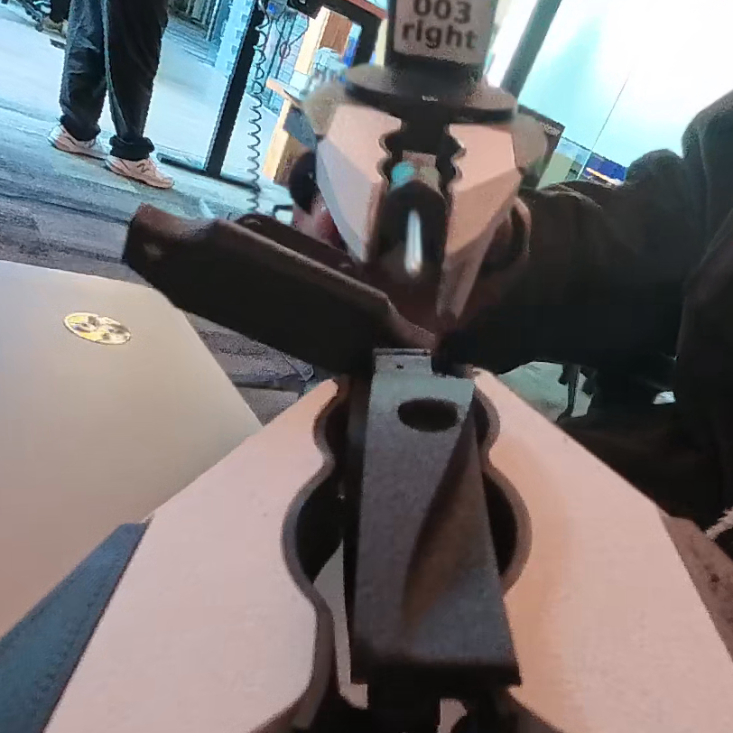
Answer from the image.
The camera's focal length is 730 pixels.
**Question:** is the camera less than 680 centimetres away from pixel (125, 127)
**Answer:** Yep.

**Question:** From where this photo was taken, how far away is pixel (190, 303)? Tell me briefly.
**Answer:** Pixel (190, 303) is at a depth of 14.4 centimetres.

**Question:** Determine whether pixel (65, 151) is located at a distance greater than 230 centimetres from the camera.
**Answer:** Yep.

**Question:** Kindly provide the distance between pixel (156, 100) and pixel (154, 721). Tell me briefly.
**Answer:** The real-world distance between pixel (156, 100) and pixel (154, 721) is approximately 523.6 centimetres.

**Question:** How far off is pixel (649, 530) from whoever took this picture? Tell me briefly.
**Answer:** The range from the camera to pixel (649, 530) is 8.8 centimetres.

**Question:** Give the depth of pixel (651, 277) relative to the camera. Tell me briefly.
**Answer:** The distance from the camera to pixel (651, 277) is 48.3 centimetres.

